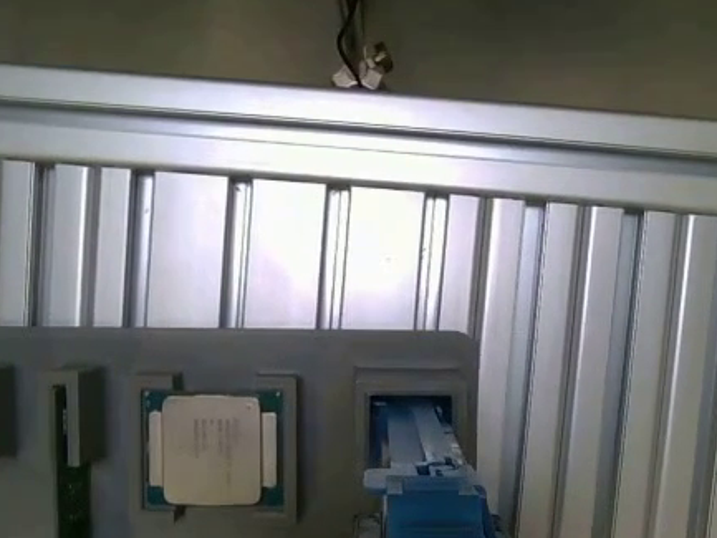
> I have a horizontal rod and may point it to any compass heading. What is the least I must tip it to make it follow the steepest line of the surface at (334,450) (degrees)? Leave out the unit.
7
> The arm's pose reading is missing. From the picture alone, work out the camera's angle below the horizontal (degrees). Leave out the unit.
87
